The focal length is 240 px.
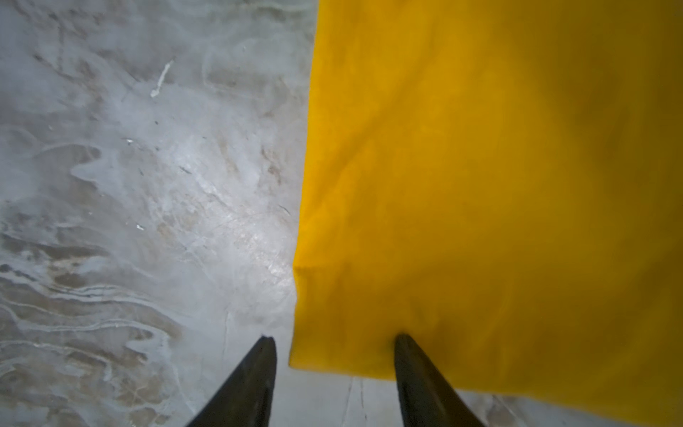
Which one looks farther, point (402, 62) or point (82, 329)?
point (82, 329)

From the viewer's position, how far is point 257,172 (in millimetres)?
106

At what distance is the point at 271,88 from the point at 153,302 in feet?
0.406

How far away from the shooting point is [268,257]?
0.378 feet

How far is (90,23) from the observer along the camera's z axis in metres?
0.101

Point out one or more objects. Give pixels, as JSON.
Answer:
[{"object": "yellow t-shirt", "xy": [498, 185]}]

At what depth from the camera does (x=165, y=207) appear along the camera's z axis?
11.6 cm

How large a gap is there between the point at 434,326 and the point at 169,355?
146 millimetres

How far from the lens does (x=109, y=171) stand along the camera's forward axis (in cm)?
11.6

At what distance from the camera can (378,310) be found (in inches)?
4.04

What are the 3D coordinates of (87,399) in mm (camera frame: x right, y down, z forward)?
(-162, 114, 156)

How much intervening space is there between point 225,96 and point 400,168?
0.255 feet

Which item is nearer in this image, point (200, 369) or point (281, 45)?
point (281, 45)

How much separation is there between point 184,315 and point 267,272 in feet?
0.184

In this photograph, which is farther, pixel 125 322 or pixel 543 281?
pixel 125 322

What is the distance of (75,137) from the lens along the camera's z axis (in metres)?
0.114

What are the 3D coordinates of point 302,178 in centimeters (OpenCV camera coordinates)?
(-1.5, -1.4, 10.5)

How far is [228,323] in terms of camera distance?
0.418ft
